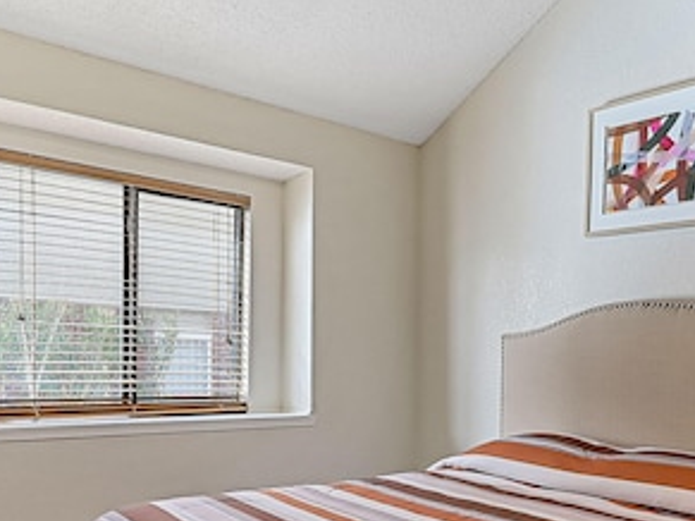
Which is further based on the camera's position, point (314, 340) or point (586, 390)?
point (314, 340)

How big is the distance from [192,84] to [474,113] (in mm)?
1312

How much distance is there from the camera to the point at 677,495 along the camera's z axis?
6.02 feet

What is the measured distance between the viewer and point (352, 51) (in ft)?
10.8

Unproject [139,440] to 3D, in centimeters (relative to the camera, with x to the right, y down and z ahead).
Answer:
(-85, 76, 308)

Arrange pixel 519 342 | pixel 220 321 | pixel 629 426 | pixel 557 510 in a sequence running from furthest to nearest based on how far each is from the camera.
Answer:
1. pixel 220 321
2. pixel 519 342
3. pixel 629 426
4. pixel 557 510

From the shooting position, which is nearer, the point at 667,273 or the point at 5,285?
the point at 667,273

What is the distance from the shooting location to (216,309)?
365 centimetres

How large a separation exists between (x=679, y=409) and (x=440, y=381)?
5.02 ft

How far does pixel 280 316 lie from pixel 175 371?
1.96ft

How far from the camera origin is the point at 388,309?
12.4 ft

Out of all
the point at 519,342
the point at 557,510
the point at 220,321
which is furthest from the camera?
the point at 220,321

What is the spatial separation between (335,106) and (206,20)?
77 cm

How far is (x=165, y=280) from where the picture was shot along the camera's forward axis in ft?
11.5

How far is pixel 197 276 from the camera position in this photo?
11.8 ft

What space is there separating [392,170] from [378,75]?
59cm

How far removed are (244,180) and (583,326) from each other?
1.85m

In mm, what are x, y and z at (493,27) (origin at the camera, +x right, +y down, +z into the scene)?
(670, -1031, 3282)

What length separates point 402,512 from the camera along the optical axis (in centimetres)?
194

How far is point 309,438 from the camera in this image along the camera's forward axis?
3.50 m

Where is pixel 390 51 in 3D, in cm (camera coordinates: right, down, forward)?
(21, -92, 333)

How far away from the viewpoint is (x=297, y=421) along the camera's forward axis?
11.4 feet

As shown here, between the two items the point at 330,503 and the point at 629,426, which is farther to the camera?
the point at 629,426
